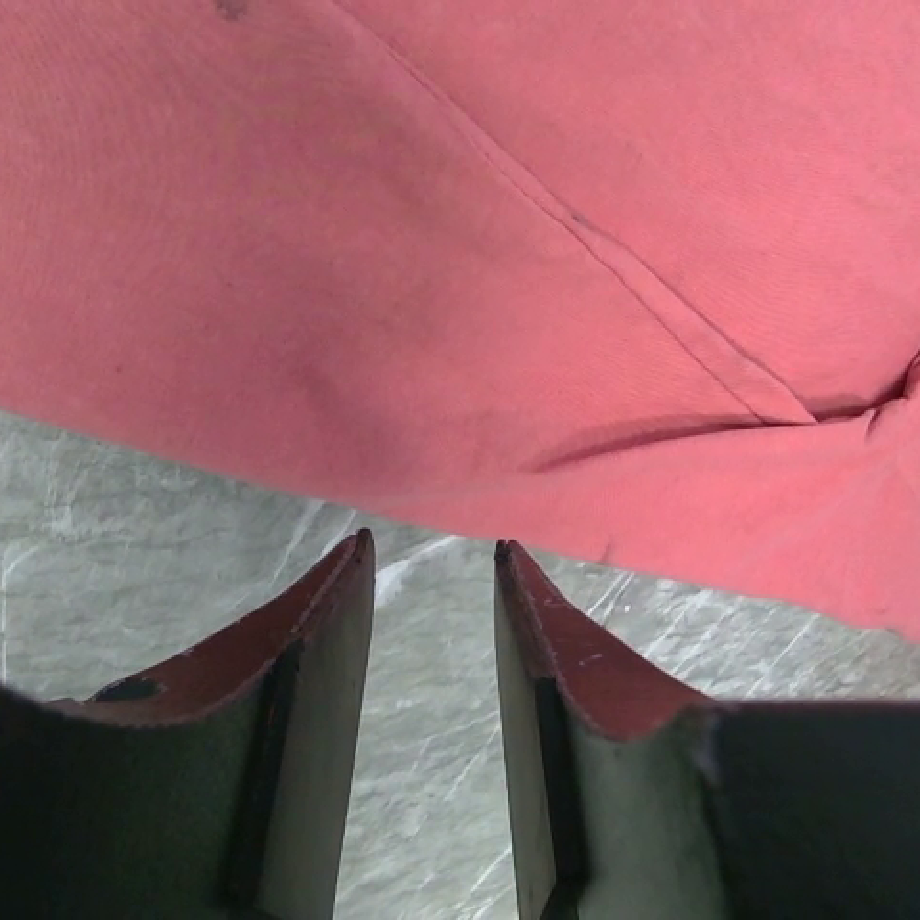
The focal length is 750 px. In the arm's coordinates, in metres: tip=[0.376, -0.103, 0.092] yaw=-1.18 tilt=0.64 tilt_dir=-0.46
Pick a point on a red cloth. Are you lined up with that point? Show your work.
Red cloth: pixel (570, 276)
Spot straight below the gripper: (307, 411)
Error right in the picture ≈ 0.084 m
Error up in the picture ≈ 0.030 m
Picture right, in the arm's axes = (cos(yaw), sin(yaw)) = (cos(-1.18), sin(-1.18)) = (0.381, -0.925)
Picture up, in the arm's axes = (-sin(yaw), cos(yaw)) = (0.925, 0.381)
Move = error right · picture right + error up · picture up = 0.084 · (0.381, -0.925) + 0.030 · (0.925, 0.381) = (0.060, -0.066) m
New position = tip + move = (0.376, -0.103) + (0.060, -0.066) = (0.436, -0.169) m
Length of the move = √(0.060² + (-0.066)²) = 0.089 m
Lined up (within 0.02 m)? 0.089 ≥ 0.02, so no
